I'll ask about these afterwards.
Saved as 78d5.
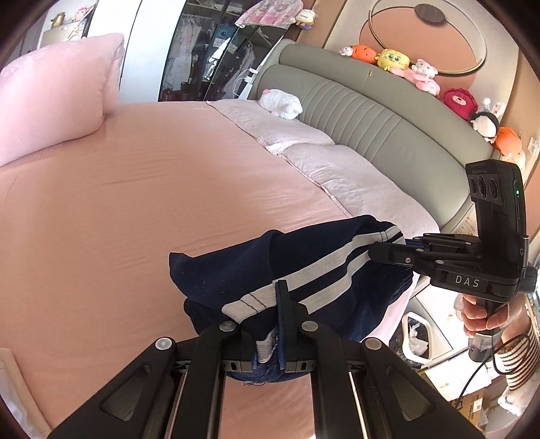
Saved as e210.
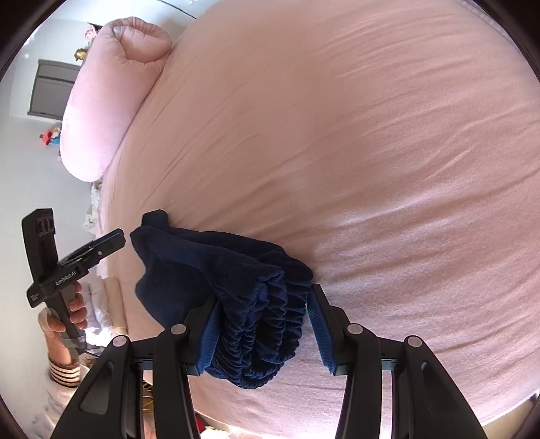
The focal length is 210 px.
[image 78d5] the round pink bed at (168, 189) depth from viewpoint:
17.0 inches
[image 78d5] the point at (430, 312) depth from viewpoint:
25.7 inches
